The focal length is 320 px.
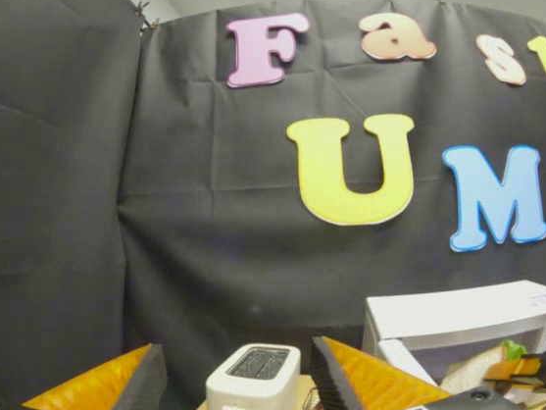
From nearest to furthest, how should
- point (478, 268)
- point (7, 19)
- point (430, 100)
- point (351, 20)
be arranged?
point (7, 19)
point (478, 268)
point (430, 100)
point (351, 20)

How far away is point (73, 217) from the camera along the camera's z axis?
0.658 meters

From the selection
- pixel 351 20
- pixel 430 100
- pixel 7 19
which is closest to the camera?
pixel 7 19

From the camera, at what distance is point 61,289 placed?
1.921 ft

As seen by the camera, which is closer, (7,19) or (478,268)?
(7,19)

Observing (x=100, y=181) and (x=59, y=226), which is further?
(x=100, y=181)

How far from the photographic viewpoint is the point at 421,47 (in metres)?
0.868

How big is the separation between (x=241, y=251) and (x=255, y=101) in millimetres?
509

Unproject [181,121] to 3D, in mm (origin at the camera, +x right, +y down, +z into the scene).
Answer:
(-276, -296, 908)

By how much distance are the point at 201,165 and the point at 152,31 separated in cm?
75.8

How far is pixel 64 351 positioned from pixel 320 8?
1.500 meters

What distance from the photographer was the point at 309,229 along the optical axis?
78.1 cm

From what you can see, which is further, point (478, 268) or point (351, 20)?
point (351, 20)

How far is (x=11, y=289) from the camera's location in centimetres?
46.0

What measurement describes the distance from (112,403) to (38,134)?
752 mm

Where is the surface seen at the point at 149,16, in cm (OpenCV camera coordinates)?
(-54.9, -103.0, 115.4)

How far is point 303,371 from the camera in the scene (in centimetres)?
73.5

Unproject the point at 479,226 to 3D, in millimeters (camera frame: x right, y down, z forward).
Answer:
(581, 65, 735)

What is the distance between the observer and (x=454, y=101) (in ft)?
2.669

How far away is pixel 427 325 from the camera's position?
44.3 cm

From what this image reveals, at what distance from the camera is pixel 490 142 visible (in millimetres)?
769

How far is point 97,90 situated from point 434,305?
42.29 inches

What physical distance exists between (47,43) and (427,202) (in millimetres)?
1139
